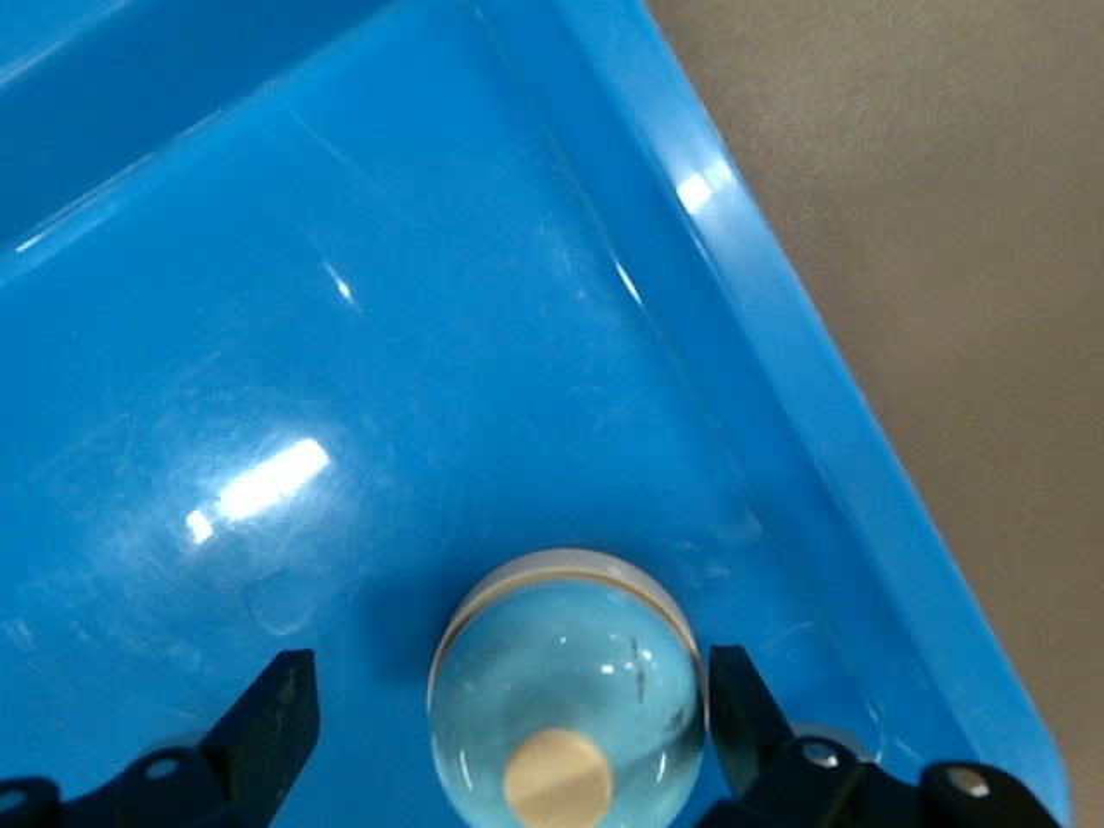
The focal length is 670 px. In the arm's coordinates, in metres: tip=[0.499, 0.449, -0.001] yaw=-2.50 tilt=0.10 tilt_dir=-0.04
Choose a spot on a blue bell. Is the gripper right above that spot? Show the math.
Blue bell: pixel (571, 689)
Where the gripper would land: (511, 659)
Gap right in the image ≈ 0.016 m
Gap up in the image ≈ 0.008 m, after correcting for the viewing angle (in raw pixels, the point is below the landing spot)
Image right, in the arm's axes = (cos(yaw), sin(yaw)) = (cos(-2.50), sin(-2.50)) = (-0.801, -0.598)
Image up, in the arm's axes = (-sin(yaw), cos(yaw)) = (0.598, -0.801)
Move = gap right × image right + gap up × image up = 0.016 × (-0.801, -0.598) + 0.008 × (0.598, -0.801) = (-0.008, -0.016) m
New position = tip + move = (0.499, 0.449) + (-0.008, -0.016) = (0.491, 0.433) m
Length of the move = √((-0.008)² + (-0.016)²) = 0.018 m
Lined up (within 0.02 m)? 0.018 < 0.02, so yes
